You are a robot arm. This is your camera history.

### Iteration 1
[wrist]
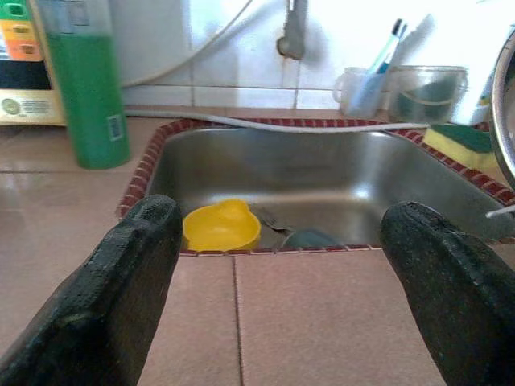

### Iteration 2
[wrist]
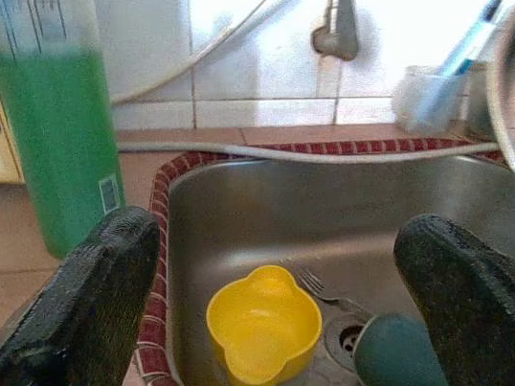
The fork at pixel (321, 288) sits 461 millimetres from the camera.
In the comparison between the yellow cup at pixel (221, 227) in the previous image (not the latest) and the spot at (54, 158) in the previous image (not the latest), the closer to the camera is the spot at (54, 158) in the previous image (not the latest).
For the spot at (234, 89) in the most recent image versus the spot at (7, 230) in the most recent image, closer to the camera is the spot at (7, 230) in the most recent image.
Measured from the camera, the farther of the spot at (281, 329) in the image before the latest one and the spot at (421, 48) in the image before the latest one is the spot at (421, 48) in the image before the latest one.
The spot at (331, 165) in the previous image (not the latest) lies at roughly 577 millimetres from the camera.
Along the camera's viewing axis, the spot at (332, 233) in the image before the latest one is 528 millimetres out.
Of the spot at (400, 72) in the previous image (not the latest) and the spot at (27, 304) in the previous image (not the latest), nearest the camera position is the spot at (27, 304) in the previous image (not the latest).
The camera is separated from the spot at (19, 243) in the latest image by 271 millimetres.
